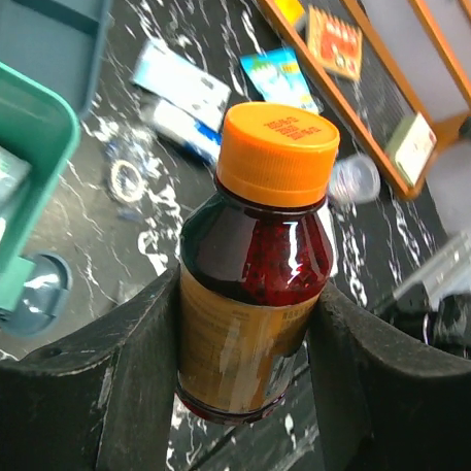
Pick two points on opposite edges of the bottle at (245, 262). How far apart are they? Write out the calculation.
True span ~ 4.0 cm
Endpoints: (180, 259), (330, 267)
Span in pixels = sqrt((330 - 180)**2 + (267 - 259)**2) = 150 px
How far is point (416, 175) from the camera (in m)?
0.623
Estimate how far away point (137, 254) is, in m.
0.375
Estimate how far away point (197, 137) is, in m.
0.402
